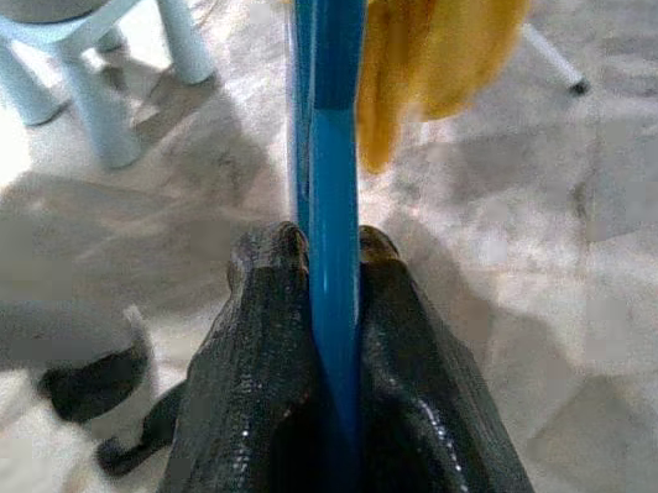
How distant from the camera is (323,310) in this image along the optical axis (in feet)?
0.209

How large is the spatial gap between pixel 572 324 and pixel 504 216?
8.56 inches

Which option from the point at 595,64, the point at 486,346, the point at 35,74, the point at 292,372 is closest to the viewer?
the point at 292,372

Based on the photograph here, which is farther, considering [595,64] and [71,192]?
[595,64]

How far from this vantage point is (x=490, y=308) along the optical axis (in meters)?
0.845

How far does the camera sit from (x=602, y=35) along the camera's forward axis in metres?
1.171

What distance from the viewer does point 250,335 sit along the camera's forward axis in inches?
2.38

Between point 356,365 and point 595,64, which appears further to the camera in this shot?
point 595,64

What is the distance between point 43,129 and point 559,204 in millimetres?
1034

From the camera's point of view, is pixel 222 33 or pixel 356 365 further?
pixel 222 33

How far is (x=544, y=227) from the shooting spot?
919 mm

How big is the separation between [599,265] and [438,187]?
0.307 metres

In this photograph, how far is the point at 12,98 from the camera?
3.137ft

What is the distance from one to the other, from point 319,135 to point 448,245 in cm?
85.3

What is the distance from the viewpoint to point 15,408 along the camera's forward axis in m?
0.779

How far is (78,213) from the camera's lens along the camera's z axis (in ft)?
2.998

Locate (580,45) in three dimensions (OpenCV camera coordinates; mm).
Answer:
(573, -460, 1153)

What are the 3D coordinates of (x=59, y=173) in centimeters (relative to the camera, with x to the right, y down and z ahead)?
(-52.8, -14.3, 95.6)

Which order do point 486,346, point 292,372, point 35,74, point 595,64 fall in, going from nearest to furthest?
point 292,372, point 486,346, point 35,74, point 595,64

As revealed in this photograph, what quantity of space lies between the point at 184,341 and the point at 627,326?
2.376 feet

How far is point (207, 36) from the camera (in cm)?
115.2

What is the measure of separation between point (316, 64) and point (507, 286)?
0.856 meters

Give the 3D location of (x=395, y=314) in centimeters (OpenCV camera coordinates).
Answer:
(0.8, 0.9, 6.5)
